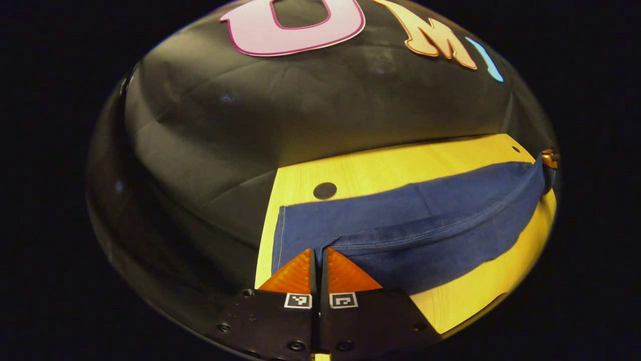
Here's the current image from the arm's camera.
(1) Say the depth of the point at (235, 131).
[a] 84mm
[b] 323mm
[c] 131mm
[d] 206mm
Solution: b
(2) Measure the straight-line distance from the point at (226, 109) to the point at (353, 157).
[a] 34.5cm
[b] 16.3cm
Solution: a
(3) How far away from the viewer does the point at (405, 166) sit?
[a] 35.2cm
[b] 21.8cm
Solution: a
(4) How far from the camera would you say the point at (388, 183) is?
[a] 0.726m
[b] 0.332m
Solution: b
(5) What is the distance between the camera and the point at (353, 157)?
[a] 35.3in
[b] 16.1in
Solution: b
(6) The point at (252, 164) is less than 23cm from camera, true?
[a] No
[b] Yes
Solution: a
